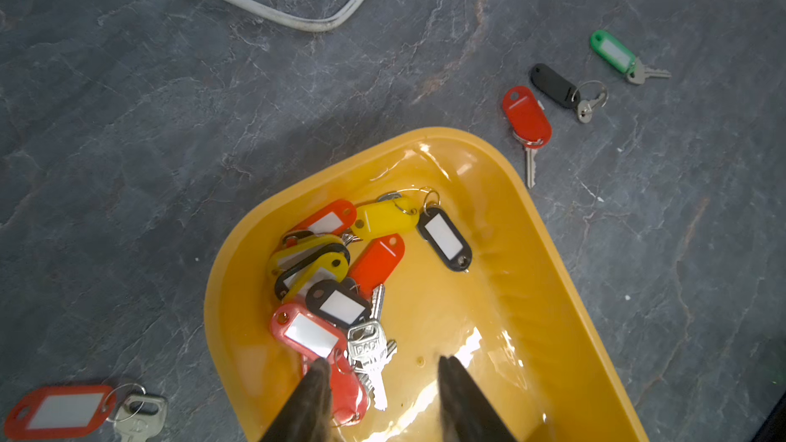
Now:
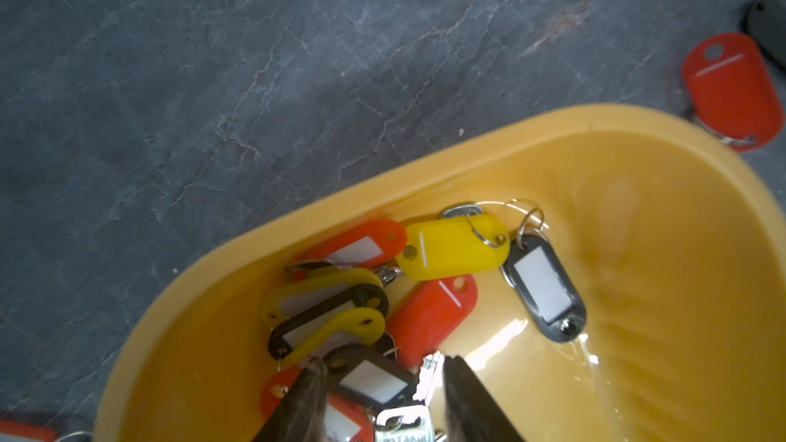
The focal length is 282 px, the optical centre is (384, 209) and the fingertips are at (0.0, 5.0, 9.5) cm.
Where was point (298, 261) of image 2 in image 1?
[290, 232]
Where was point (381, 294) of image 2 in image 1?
[344, 249]
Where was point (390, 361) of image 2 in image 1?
[353, 293]
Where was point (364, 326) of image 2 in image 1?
[335, 267]
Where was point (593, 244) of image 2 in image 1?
[466, 207]
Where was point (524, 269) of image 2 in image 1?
[431, 228]
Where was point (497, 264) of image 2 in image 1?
[413, 225]
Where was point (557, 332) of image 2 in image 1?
[457, 265]
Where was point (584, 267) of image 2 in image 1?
[465, 223]
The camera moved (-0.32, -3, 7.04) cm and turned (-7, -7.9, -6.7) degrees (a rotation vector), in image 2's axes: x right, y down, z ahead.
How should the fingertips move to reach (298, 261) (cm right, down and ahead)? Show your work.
In image 1: (290, 232)
Lens distortion: small
Corrected for the turn = (290, 232) rotated by (7, 7.9, 6.7) degrees = (332, 189)
Parallax in y = 189 - 261 = -72 px
Pixels from centre = 189 - 209 = -20 px
Depth = (focal length * move down - pixels from centre * move ahead) / parallax = (282 * (-3) - (-20) * 7.04) / (-72) = (-846 - (-140.8)) / (-72) = -705.2 / (-72) = 9.8 cm
Right of the camera = (x - centre x) * depth / focal length = (298 - 384) * 9.8 / 282 = -3.0 cm
Down from the camera = (y - centre y) * depth / focal length = (261 - 209) * 9.8 / 282 = 1.8 cm
From the fingertips = (right, down, depth) - fingertips = (-3.0, 1.8, 9.8) - (0.0, 5.0, 9.5) = (-3.0, -3.2, 0.3) cm
Is that point where the fingertips would close? no
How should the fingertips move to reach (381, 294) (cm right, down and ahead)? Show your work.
In image 1: (344, 249)
Lens distortion: small
Corrected for the turn = (344, 249) rotated by (7, 7.9, 6.7) degrees = (381, 211)
Parallax in y = 211 - 294 = -83 px
Pixels from centre = 211 - 209 = 2 px
Depth = (focal length * move down - pixels from centre * move ahead) / parallax = (282 * (-3) - 2 * 7.04) / (-83) = (-846 - 14.08) / (-83) = -860.08 / (-83) = 10.4 cm
Right of the camera ≈ -0.1 cm
Down from the camera ≈ 2.9 cm
From the fingertips = (right, down, depth) - fingertips = (-0.1, 2.9, 10.4) - (0.0, 5.0, 9.5) = (-0.1, -2.1, 0.9) cm
Is that point where the fingertips would close? no
